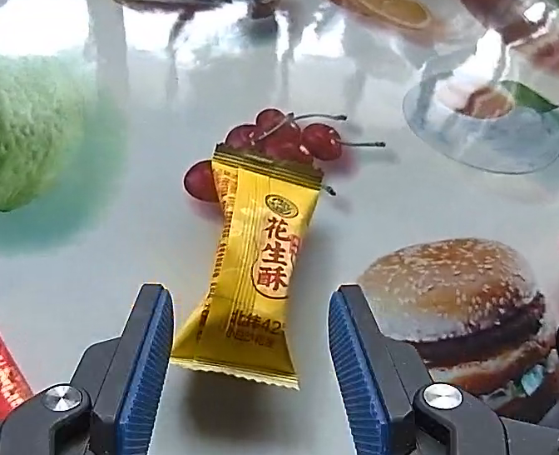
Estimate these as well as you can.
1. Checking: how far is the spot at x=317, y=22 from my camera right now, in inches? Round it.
about 10 inches
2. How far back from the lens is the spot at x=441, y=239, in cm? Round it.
about 20 centimeters
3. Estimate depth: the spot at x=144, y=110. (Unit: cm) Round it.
about 19 centimeters
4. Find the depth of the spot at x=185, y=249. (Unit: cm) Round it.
about 17 centimeters
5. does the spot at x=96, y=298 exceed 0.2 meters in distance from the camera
no
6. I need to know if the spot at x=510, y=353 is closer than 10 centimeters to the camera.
no
